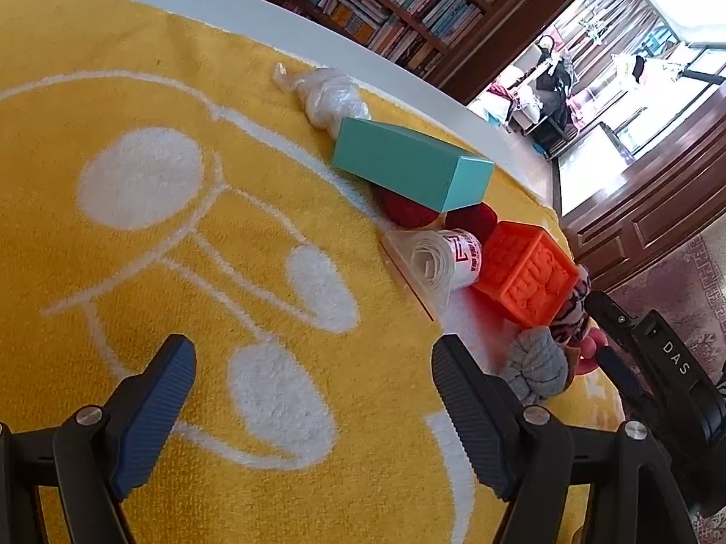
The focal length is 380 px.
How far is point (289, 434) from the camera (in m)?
0.132
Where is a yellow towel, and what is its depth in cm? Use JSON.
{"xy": [57, 179], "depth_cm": 13.8}
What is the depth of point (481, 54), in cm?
134.2
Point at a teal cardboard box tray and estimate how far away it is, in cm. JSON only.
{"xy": [414, 165], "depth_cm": 20.2}
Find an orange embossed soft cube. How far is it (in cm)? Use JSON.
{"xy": [529, 276], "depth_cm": 20.7}
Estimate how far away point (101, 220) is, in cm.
14.1
